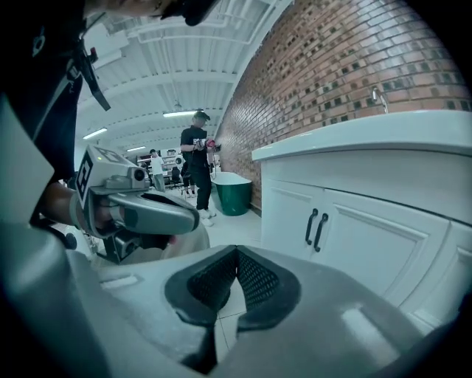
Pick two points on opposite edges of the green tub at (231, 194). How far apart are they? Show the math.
Real size ≈ 53.0 cm
Opposite edges: (217, 194), (251, 194)
Size in pixels = 251 − 217 = 34 px
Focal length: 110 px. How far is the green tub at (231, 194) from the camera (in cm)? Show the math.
Distance = focal length × real size / size in pixels = 110 × 53.0 / 34 = 171.5 cm
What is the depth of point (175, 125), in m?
3.946
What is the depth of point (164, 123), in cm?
358.6
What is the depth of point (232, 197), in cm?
166.2
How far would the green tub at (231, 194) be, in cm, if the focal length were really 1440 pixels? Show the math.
Distance = focal length × real size / size in pixels = 1440 × 53.0 / 34 = 2244.7 cm
